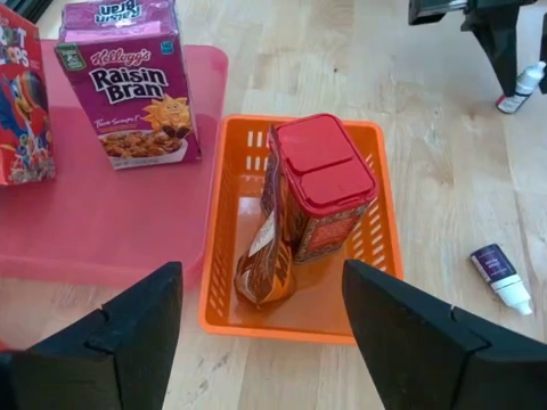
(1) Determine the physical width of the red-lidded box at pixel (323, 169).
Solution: Close to 4.8 centimetres.
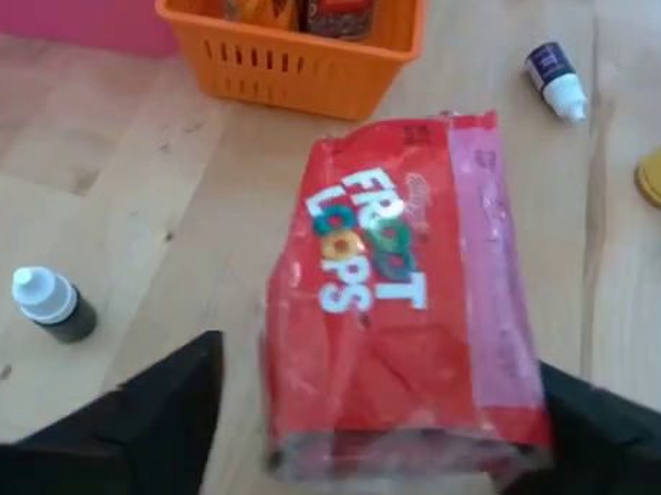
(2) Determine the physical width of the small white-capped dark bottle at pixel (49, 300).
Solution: Close to 1.7 centimetres.
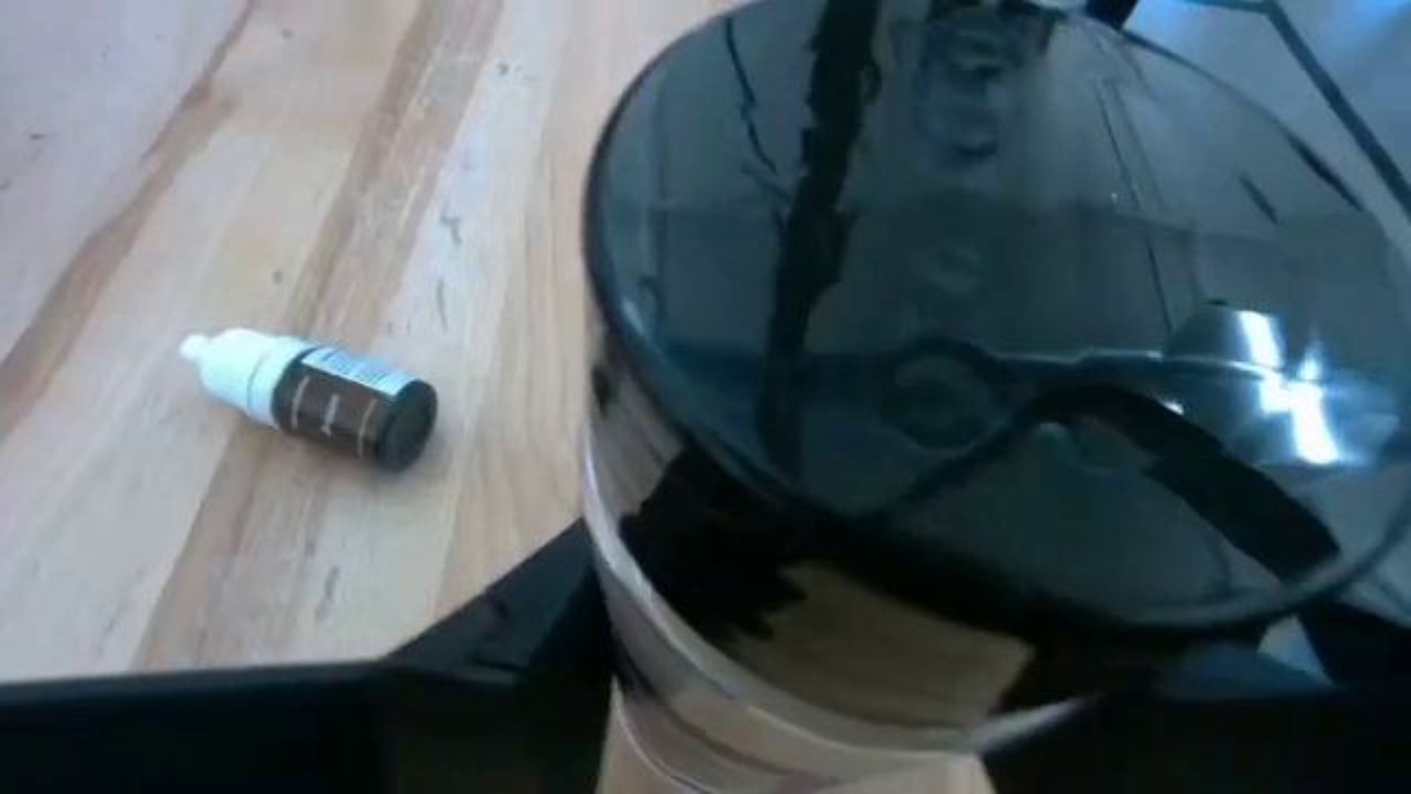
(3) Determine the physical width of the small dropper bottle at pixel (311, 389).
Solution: Close to 1.8 centimetres.
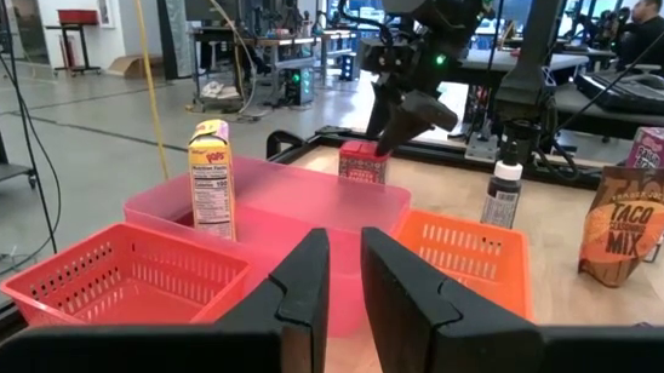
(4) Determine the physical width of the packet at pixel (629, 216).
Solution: Close to 6.9 centimetres.
